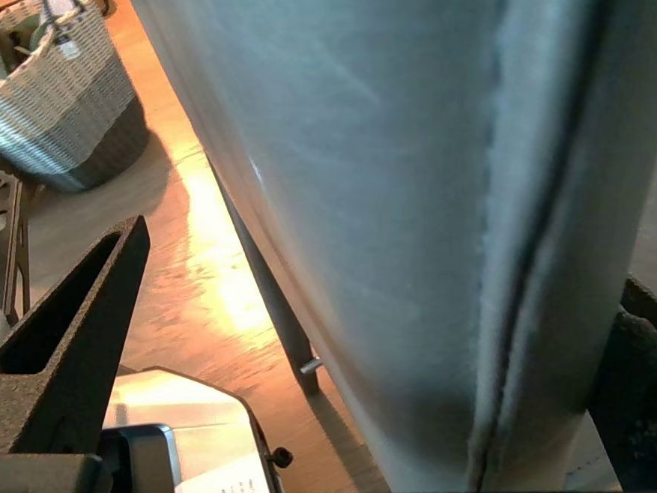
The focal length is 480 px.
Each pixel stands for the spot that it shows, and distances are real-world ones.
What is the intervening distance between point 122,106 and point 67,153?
0.238m

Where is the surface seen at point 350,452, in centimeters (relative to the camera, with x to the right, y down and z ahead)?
(3.2, 31.0, 73.2)

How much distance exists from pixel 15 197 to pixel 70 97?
0.664 meters

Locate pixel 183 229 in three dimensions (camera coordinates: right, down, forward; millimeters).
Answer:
(-343, -40, 1119)

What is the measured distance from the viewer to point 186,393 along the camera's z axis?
0.592 meters

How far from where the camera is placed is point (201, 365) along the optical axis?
87.5 centimetres

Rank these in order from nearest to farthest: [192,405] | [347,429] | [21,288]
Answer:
1. [21,288]
2. [192,405]
3. [347,429]

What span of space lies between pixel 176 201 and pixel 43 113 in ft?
1.143

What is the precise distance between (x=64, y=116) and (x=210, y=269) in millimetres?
493

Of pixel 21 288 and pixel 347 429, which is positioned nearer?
pixel 21 288

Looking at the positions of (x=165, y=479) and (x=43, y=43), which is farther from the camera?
(x=43, y=43)

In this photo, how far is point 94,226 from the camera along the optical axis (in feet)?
3.934

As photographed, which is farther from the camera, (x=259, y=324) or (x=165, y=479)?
(x=259, y=324)

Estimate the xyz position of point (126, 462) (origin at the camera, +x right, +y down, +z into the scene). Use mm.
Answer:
(-234, 251, 545)

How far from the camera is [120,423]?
56.5cm

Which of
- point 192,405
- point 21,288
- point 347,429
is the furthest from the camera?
point 347,429

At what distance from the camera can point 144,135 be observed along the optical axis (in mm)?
1362

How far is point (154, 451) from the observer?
1.781 feet

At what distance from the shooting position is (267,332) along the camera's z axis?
0.901 m

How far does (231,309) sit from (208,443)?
413 millimetres

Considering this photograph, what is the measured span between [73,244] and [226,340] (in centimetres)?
55.8

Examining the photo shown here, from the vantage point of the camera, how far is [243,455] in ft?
1.775

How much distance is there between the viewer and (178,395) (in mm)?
589
